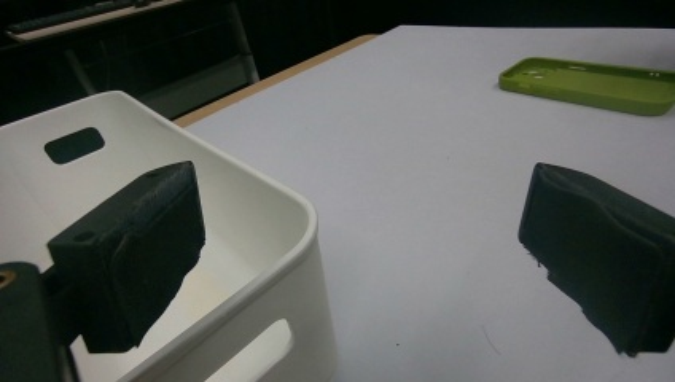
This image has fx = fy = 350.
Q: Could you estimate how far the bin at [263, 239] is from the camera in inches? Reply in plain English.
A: Its depth is about 7.0 in.
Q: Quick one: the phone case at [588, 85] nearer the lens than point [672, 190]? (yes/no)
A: no
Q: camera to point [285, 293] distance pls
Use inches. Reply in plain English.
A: About 4.4 in from the camera.
